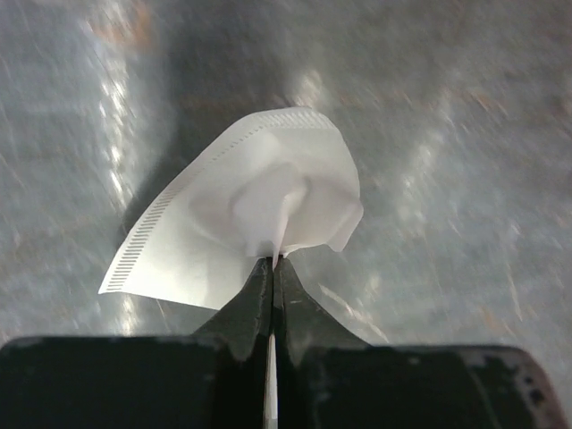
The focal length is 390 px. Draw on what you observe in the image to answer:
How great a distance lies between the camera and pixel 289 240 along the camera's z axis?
0.136 metres

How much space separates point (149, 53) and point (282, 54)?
0.041 m

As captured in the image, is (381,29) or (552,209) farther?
(552,209)

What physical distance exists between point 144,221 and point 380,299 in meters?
0.126

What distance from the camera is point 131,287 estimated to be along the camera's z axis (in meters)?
0.160

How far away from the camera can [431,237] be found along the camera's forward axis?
0.605ft

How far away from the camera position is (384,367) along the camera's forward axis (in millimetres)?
32

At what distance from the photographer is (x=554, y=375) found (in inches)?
11.85

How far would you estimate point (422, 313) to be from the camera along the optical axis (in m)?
0.217

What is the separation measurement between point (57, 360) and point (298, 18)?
115mm

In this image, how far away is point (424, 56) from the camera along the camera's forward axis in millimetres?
133

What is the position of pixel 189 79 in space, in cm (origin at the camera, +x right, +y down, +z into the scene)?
(-3.0, -4.3, 12.1)

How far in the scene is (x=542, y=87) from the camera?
0.493ft

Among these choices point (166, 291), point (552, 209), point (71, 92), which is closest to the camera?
point (71, 92)

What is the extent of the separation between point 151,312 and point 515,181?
17.5 cm

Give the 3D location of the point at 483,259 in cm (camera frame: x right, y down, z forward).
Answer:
(10.3, 2.4, 20.2)

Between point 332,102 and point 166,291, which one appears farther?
point 166,291

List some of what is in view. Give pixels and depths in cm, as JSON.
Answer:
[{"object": "coffee filter", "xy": [238, 219], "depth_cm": 13.8}]
